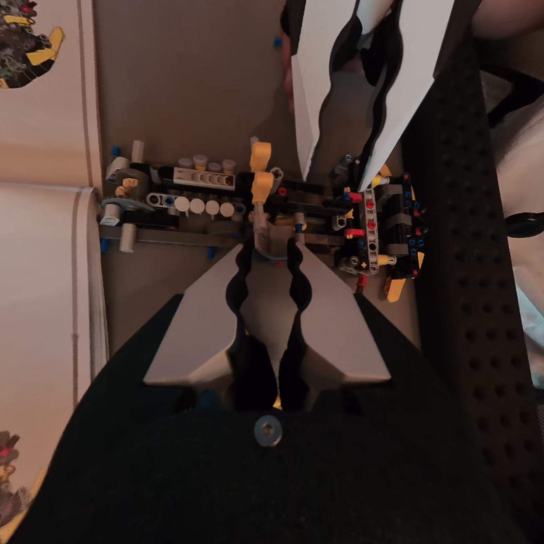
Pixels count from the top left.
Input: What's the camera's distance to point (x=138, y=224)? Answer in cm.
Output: 14.1 cm.
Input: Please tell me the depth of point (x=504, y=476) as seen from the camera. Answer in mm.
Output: 168 mm.
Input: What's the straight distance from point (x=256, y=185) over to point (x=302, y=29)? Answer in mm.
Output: 85 mm.
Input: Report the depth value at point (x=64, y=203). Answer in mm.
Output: 126 mm.
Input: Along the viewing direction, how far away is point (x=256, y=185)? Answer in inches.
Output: 4.5 in.
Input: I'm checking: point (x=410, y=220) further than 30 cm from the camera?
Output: No.
